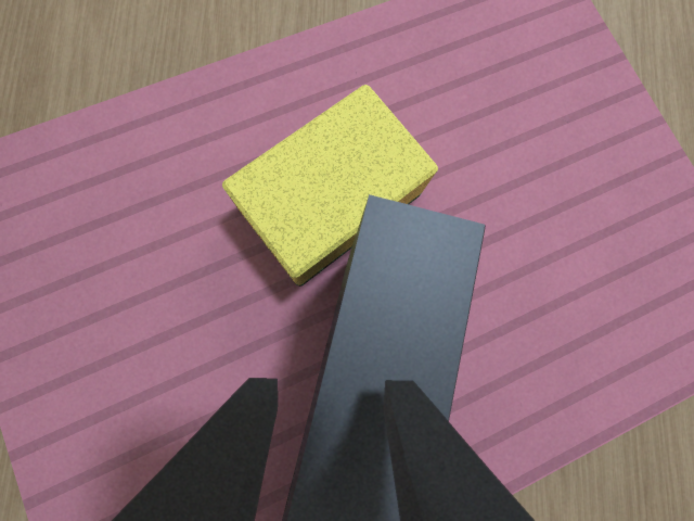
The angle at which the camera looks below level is 79°.
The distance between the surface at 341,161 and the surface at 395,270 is 10.0 cm.
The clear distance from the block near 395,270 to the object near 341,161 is 0.4 cm.
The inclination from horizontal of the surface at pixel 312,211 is 0°.
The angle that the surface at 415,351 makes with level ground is 0°.
